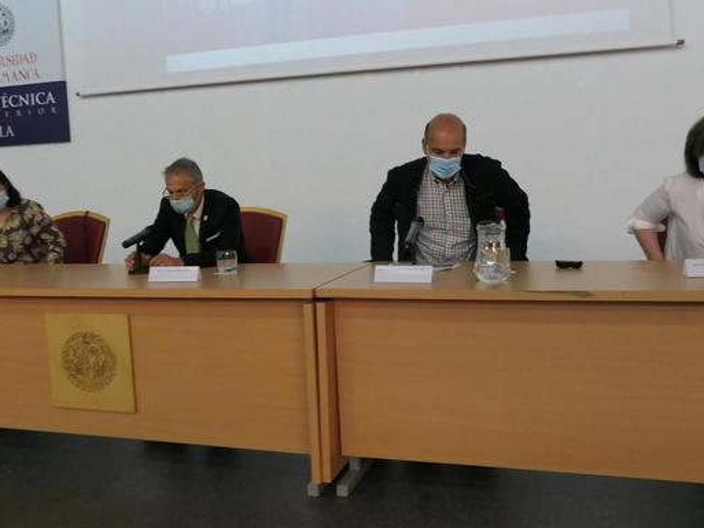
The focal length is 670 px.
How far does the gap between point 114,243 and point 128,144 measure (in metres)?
0.62

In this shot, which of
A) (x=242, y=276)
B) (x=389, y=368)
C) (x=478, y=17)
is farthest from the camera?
(x=478, y=17)

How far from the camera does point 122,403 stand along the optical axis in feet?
6.23

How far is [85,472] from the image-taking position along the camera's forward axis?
6.54ft

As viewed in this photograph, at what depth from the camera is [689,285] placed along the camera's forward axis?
1.50 m

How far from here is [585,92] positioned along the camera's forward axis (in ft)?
10.3

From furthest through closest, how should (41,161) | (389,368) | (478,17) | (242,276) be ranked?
(41,161)
(478,17)
(242,276)
(389,368)

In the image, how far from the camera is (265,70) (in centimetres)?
350

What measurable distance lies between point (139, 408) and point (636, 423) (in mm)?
1299

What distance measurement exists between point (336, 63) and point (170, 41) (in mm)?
975

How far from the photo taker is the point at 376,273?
5.93ft

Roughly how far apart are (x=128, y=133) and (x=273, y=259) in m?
1.77

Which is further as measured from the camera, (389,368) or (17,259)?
(17,259)

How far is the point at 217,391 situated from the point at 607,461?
1.00 meters

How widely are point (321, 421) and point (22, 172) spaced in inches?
129

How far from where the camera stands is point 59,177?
4052 millimetres

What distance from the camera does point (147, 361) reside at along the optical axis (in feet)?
6.17

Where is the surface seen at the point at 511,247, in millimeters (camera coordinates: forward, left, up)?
(2458, -582, 62)

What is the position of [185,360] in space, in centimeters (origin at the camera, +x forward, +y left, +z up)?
(184, 46, -26)

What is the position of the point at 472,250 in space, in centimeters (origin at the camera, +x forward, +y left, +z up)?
(237, -43, 5)

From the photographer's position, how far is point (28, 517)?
1.72 metres

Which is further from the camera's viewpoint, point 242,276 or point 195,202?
point 195,202
